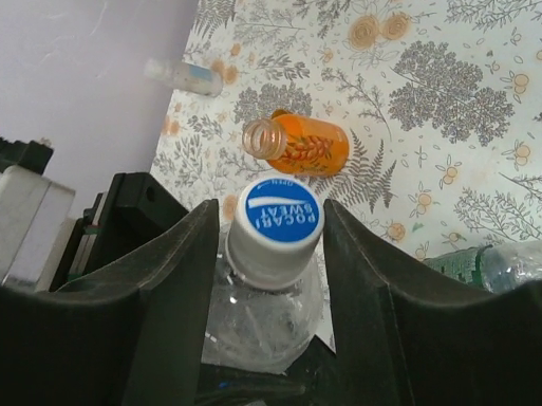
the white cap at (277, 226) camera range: 13 cm
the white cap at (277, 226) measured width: 3 cm
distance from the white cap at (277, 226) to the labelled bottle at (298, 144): 29 cm
